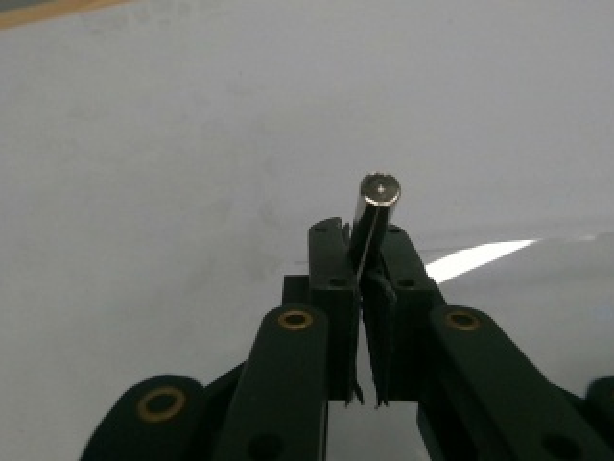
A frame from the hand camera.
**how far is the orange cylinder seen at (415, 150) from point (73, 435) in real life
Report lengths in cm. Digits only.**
Not in the image.

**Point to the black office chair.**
Not in this picture.

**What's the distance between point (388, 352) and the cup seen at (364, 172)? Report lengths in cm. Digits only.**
Cup not visible.

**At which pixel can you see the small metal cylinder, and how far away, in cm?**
(378, 204), 7.9 cm

